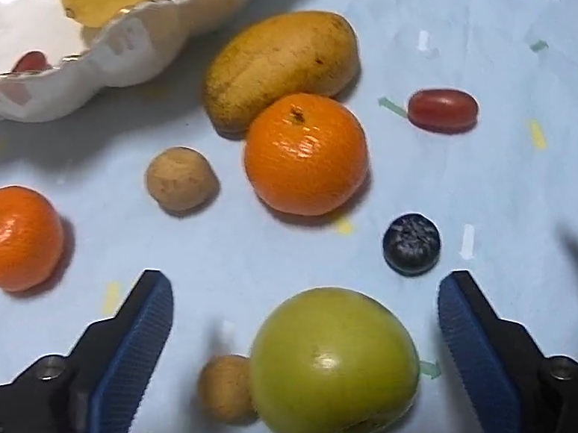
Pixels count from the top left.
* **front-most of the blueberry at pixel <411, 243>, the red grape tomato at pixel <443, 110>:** The blueberry.
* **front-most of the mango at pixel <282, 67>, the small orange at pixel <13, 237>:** The small orange.
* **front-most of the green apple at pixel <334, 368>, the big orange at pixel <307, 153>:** The green apple.
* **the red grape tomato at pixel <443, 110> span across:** 20 millimeters.
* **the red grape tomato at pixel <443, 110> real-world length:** 32 millimeters.
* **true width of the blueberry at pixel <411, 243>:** 21 millimeters.
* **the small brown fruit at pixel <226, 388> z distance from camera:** 125 millimeters.
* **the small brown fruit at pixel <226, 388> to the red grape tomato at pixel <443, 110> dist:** 137 millimeters.
